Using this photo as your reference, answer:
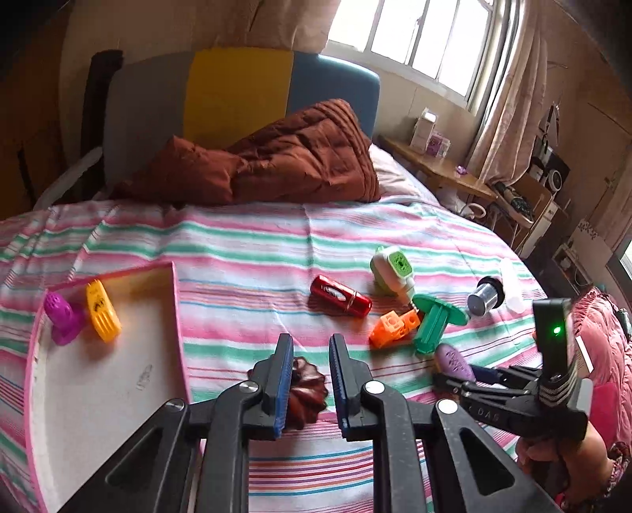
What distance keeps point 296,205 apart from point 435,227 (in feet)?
1.009

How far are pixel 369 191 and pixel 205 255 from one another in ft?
1.192

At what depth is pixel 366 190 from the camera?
0.478 meters

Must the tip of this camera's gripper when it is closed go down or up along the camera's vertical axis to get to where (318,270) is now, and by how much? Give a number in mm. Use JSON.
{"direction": "up", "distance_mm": 42}

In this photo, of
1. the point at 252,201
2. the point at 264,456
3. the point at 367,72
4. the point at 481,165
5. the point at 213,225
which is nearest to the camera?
the point at 264,456

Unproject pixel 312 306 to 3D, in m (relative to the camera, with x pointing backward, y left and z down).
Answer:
(-0.270, -0.002, 0.034)

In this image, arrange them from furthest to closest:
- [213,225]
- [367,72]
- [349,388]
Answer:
[367,72] → [213,225] → [349,388]

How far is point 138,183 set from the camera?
308 millimetres

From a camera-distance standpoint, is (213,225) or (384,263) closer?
(384,263)

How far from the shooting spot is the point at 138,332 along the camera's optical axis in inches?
7.44

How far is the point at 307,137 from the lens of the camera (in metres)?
0.469

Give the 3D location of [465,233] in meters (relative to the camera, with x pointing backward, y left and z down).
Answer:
(-0.518, -0.391, -0.108)

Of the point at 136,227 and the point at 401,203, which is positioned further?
the point at 401,203

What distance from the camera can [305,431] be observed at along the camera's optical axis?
16.8cm

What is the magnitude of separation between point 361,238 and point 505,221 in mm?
1801

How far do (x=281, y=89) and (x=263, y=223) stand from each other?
0.670 metres

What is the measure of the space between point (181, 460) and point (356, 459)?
0.541 feet

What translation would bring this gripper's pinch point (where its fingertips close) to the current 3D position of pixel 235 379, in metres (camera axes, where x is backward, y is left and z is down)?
(-0.059, 0.065, 0.054)

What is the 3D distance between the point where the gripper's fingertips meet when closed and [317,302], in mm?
146

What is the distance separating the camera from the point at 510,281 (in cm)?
38.2

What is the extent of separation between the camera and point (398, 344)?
256 mm

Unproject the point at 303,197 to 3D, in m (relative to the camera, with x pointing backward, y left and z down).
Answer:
(-0.411, 0.012, -0.137)

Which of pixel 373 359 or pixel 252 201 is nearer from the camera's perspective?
pixel 373 359

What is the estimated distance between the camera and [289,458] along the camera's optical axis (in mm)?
149

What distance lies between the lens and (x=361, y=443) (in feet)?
0.553

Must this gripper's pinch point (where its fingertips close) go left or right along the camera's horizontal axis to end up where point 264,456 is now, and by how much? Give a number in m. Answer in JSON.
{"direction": "left", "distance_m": 0.035}

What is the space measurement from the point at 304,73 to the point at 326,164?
0.564m
